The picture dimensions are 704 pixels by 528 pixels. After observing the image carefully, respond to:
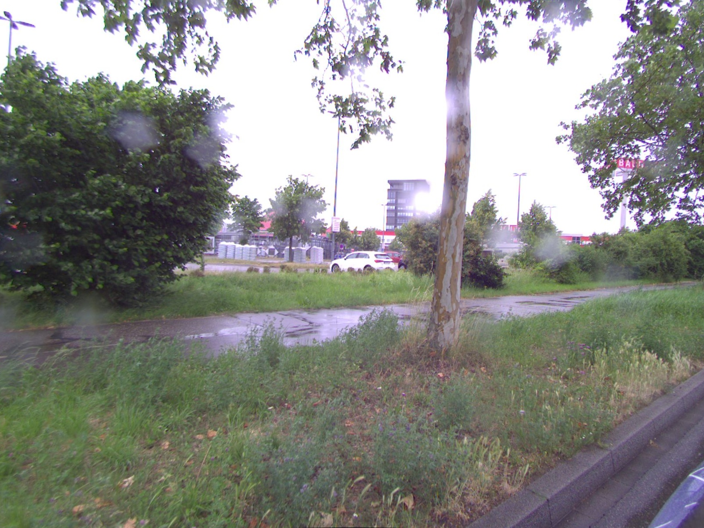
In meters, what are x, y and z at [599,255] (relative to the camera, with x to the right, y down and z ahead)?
(14.88, -0.47, 26.22)

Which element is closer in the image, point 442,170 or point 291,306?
point 442,170

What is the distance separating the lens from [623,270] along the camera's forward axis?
27648mm

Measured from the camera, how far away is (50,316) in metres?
7.95

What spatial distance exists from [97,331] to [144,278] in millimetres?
1718

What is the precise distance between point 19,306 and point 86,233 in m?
1.68

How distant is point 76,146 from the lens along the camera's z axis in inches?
337

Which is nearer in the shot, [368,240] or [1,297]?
[1,297]

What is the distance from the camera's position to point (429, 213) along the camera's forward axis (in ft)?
60.6

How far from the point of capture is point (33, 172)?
8001 millimetres

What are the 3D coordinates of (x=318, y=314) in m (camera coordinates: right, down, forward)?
(-0.76, 1.11, 9.96)

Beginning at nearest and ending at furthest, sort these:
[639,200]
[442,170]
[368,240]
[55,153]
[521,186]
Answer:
[442,170] → [55,153] → [639,200] → [521,186] → [368,240]

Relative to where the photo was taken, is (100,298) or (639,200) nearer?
(100,298)

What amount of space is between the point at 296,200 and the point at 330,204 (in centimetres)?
421

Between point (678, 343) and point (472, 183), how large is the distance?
4.21 metres

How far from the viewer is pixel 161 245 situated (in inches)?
349

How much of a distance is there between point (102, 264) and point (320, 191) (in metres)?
29.3

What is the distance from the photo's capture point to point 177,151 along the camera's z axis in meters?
8.43

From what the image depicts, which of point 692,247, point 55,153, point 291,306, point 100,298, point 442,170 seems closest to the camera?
point 442,170

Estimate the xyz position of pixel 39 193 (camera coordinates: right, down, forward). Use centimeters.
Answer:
(-560, -121, 782)

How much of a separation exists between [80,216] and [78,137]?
152 centimetres

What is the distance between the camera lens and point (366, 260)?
24.5 metres

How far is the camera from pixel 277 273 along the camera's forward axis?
16.4 meters
